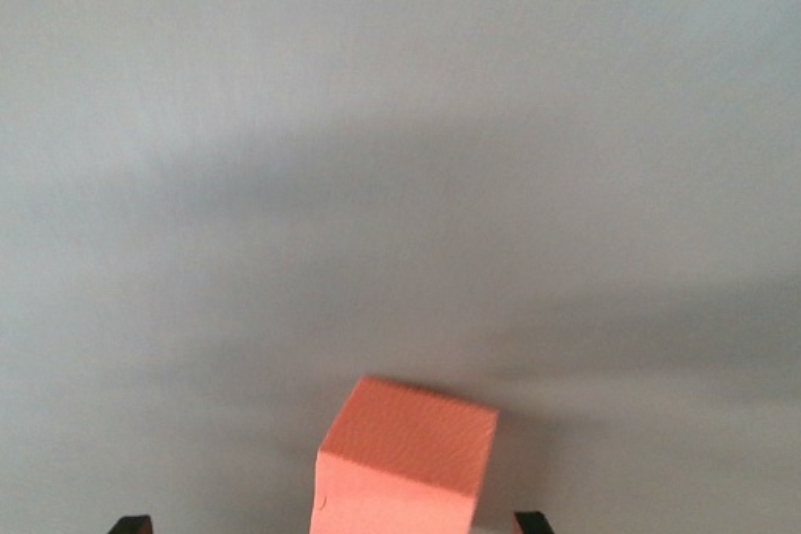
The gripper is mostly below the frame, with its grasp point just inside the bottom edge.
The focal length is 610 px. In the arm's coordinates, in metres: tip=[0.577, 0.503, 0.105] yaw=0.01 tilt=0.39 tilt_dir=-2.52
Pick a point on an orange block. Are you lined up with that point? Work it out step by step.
Orange block: at (404, 456)
Where the gripper would land: (387, 430)
Offset right in the image: about 0.008 m
Offset up in the image: about -0.005 m
Image right, in the arm's axes = (cos(yaw), sin(yaw)) = (cos(0.01), sin(0.01)) = (1.000, 0.010)
Image up, in the arm's axes = (-sin(yaw), cos(yaw)) = (-0.010, 1.000)
Move = offset right * image right + offset up * image up = 0.008 * (1.000, 0.010) + (-0.005) * (-0.010, 1.000) = (0.008, -0.005) m
Target = tip + move = (0.577, 0.503) + (0.008, -0.005) = (0.585, 0.498) m
Distance to move = sqrt(0.008^2 + (-0.005)^2) = 0.009 m
Lined up (within 0.02 m)? 0.009 < 0.02, so yes
